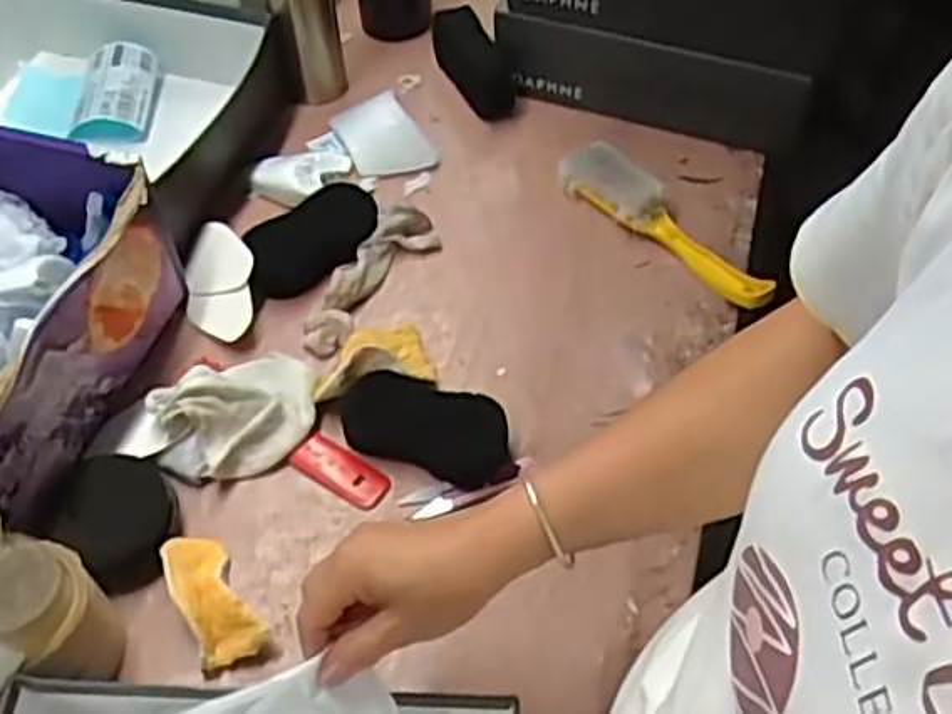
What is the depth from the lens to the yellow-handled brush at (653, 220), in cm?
86.9
